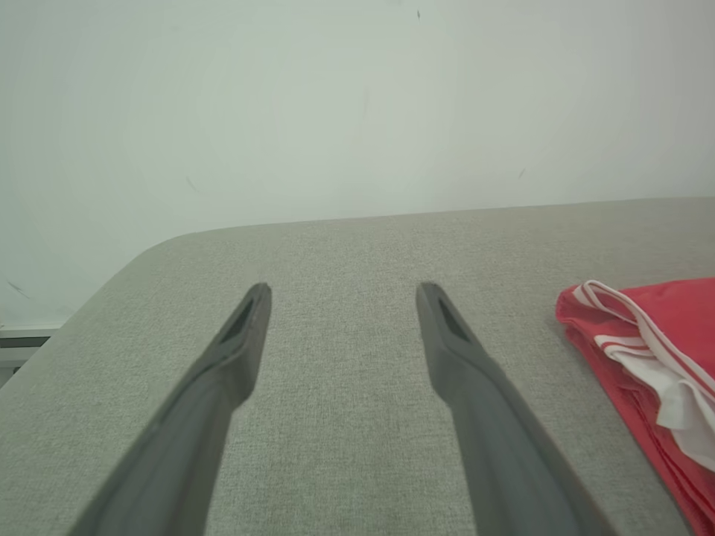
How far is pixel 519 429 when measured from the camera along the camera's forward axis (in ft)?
0.216

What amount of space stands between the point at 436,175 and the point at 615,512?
56.8 centimetres

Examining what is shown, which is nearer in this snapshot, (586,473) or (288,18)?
(586,473)

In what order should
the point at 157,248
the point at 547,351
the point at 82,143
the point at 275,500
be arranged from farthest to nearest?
the point at 82,143 → the point at 157,248 → the point at 547,351 → the point at 275,500

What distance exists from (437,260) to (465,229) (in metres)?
0.089

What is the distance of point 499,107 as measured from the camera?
61.0 centimetres

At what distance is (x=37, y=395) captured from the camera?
25.8 cm

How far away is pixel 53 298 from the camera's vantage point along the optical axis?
0.778 meters

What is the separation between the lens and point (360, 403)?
233 mm

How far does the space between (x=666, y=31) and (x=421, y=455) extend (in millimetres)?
737

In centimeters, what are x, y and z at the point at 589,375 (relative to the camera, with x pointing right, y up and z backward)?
(15.4, -7.1, -23.8)

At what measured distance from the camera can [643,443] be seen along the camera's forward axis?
0.650 ft

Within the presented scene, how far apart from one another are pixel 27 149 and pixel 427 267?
765 millimetres

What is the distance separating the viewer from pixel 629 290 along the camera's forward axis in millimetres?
285

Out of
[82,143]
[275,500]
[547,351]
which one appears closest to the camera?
[275,500]

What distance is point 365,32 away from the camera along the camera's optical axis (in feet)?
1.829

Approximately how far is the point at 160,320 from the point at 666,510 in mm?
381

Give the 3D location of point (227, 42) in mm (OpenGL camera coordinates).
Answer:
(-202, 354, -559)

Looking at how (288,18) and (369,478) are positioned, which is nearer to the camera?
(369,478)

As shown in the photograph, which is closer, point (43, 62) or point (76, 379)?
point (76, 379)

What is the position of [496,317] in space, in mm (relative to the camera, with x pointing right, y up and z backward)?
(110, -39, -288)

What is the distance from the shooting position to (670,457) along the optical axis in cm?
18.6

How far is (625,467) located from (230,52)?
681mm
